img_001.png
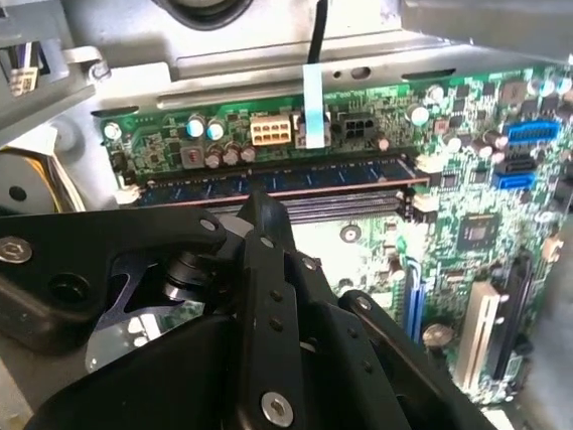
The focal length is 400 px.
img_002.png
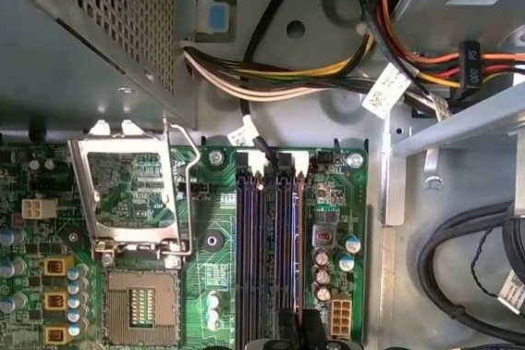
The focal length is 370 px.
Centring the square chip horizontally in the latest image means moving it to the right.
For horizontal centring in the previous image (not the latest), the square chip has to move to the left.
